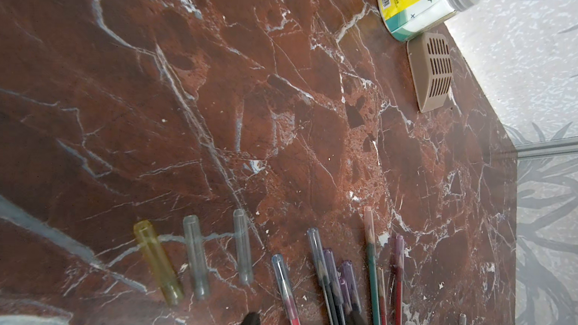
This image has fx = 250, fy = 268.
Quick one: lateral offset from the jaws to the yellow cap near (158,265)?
Left: 8.0 cm.
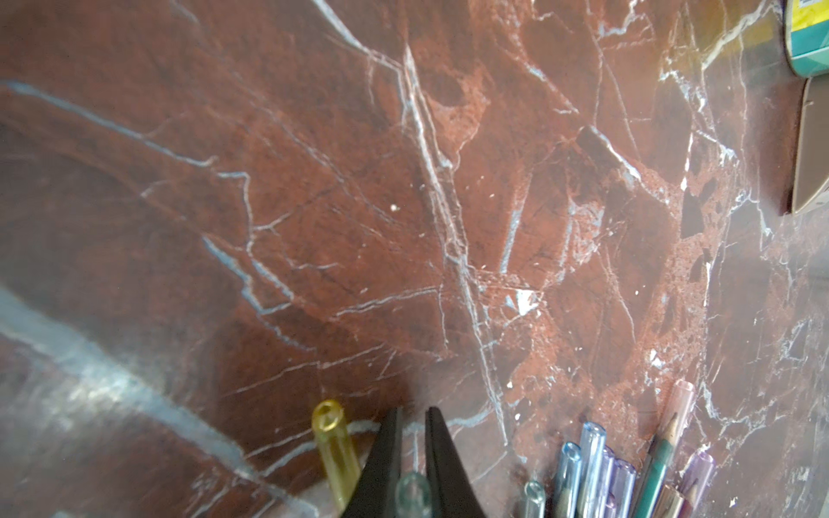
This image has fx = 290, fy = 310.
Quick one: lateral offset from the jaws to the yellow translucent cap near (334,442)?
Left: 2.2 cm.
